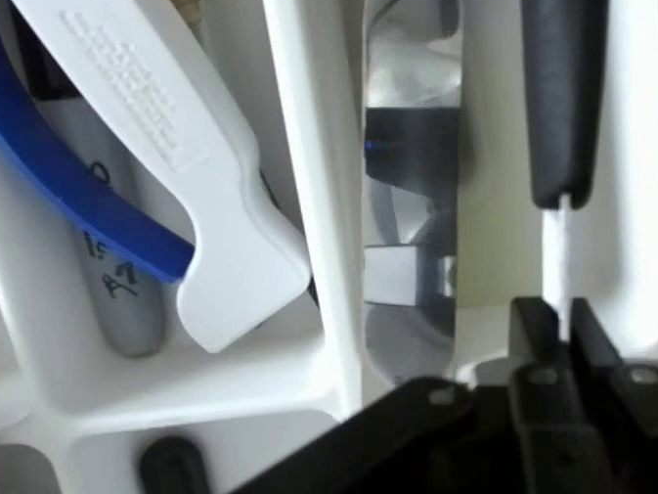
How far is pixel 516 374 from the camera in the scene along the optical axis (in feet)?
0.410

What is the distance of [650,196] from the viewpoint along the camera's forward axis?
0.186 metres

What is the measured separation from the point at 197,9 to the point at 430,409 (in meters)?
0.151

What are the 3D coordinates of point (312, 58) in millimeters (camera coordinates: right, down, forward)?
(-4, -51, 196)

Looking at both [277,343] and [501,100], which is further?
[277,343]

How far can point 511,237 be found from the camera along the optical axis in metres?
0.226

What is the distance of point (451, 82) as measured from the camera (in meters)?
0.203

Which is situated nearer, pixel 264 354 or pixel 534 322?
pixel 534 322

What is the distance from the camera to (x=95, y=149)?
0.235m

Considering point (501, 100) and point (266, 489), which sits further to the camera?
point (501, 100)

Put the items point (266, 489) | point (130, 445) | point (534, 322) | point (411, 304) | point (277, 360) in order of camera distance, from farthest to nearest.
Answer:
point (130, 445)
point (277, 360)
point (411, 304)
point (534, 322)
point (266, 489)

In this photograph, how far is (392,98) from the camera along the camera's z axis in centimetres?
20.6

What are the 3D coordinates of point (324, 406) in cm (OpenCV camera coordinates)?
(-0.1, 4.9, 21.9)

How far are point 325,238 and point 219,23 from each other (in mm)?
76

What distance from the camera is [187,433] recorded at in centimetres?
27.6

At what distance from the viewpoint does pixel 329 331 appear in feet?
0.707

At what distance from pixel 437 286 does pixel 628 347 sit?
0.187 feet

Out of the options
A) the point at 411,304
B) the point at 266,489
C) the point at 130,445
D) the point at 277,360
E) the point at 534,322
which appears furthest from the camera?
the point at 130,445

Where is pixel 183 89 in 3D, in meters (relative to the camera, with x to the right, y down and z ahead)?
(-0.038, -0.042, 0.198)

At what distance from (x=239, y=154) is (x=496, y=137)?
0.257ft

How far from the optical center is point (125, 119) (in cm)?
20.3

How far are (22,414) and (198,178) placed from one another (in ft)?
0.308

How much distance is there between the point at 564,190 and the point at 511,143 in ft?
0.247
